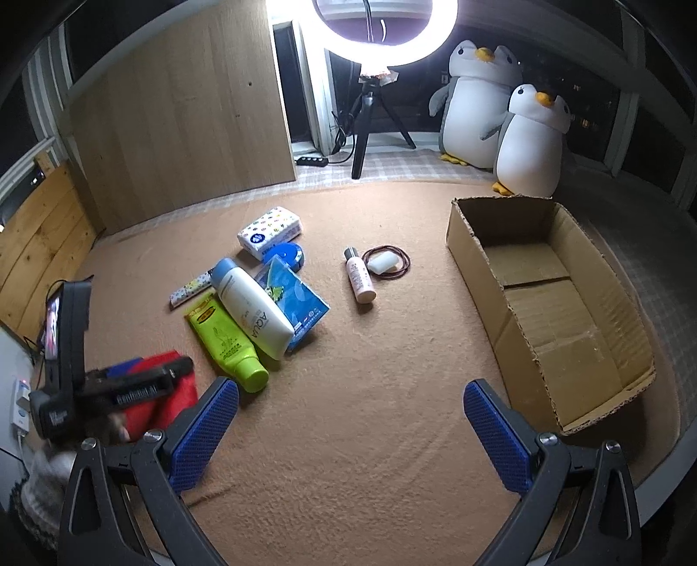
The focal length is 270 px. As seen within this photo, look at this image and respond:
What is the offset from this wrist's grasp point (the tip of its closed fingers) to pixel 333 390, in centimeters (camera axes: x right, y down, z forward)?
(-1.5, 4.0, 9.6)

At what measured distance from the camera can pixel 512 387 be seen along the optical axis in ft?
0.637

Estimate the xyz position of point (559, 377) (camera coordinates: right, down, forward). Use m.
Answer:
(0.203, 0.074, 0.195)

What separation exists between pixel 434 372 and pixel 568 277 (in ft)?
0.738

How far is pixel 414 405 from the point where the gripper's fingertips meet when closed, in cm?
11.0

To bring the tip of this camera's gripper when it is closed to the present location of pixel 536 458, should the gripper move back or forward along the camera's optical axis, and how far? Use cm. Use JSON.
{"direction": "back", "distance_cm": 7.3}

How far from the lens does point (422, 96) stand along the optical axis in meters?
0.414

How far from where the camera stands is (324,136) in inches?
17.14

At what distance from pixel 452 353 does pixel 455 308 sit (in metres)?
0.051

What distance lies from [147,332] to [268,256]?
19.6cm

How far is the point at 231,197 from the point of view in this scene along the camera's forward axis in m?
0.462

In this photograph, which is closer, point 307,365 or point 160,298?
point 307,365

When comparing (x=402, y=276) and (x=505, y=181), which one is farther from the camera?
(x=505, y=181)

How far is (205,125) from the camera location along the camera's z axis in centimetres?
33.7

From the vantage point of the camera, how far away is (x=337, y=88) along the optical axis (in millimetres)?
374

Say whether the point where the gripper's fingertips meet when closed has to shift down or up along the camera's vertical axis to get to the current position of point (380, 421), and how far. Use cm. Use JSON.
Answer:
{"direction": "down", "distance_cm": 6.2}

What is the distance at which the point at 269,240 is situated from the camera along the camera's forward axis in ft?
1.037

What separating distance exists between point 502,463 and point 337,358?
187 mm

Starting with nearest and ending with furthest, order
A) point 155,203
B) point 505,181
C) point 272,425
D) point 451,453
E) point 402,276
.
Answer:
point 451,453
point 272,425
point 402,276
point 505,181
point 155,203

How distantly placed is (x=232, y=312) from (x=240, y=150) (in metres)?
0.311

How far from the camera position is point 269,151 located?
397mm

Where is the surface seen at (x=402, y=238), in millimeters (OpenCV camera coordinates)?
(67, -80, 331)

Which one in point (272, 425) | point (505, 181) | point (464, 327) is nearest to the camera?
point (272, 425)

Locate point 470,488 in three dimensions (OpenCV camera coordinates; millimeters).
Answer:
(96, 148, 160)

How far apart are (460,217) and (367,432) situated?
8.60 inches

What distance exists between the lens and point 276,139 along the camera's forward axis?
0.382 m

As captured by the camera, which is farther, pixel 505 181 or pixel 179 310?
pixel 505 181
